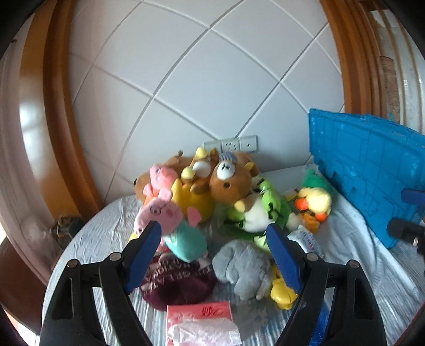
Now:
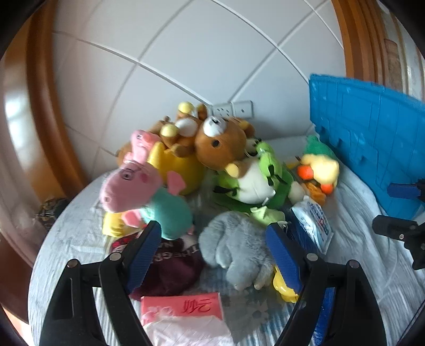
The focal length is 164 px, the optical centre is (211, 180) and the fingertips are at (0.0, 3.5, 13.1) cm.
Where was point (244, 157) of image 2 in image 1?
[250, 193]
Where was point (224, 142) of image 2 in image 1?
[233, 184]
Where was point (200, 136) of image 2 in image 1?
[213, 179]
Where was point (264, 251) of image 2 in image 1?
[263, 270]
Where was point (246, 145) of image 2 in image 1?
[251, 184]
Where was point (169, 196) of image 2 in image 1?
[189, 227]
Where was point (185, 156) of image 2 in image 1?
[200, 194]
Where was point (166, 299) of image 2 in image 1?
[187, 306]
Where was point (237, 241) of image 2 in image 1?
[243, 263]
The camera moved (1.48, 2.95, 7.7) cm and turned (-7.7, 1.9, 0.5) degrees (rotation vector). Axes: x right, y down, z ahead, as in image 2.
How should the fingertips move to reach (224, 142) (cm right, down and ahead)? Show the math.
In image 1: (233, 184)
Lens distortion: small
Without the rotation = (233, 184) rotated by (7.7, -1.9, -0.5) degrees = (228, 162)
Shift in y = 162 - 142 = 20 px
Pixels from centre = 162 - 180 = -18 px
Depth = (focal length * move down - pixels from centre * move ahead) / shift = (164 * 2.95 - (-18) * 7.7) / 20 = (483.8 - (-138.6)) / 20 = 622.4 / 20 = 31.1 cm
Right of the camera = (x - centre x) * depth / focal length = (224 - 211) * 31.1 / 164 = 2.5 cm
Down from the camera = (y - centre y) * depth / focal length = (142 - 180) * 31.1 / 164 = -7.2 cm
From the fingertips = (right, down, depth) - fingertips = (2.5, -7.2, 31.1) - (0.0, 3.5, 13.1) = (2.5, -10.7, 18.0) cm
Between the fingers? no
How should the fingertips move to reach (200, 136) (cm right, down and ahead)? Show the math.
In image 1: (213, 179)
Lens distortion: small
Without the rotation = (213, 179) rotated by (7.7, -1.9, -0.5) degrees = (207, 157)
Shift in y = 157 - 136 = 21 px
Pixels from centre = 157 - 180 = -23 px
Depth = (focal length * move down - pixels from centre * move ahead) / shift = (164 * 2.95 - (-23) * 7.7) / 21 = (483.8 - (-177.1)) / 21 = 660.9 / 21 = 31.5 cm
Right of the camera = (x - centre x) * depth / focal length = (200 - 211) * 31.5 / 164 = -2.1 cm
Down from the camera = (y - centre y) * depth / focal length = (136 - 180) * 31.5 / 164 = -8.5 cm
From the fingertips = (right, down, depth) - fingertips = (-2.1, -8.5, 31.5) - (0.0, 3.5, 13.1) = (-2.1, -12.0, 18.4) cm
Between the fingers? no
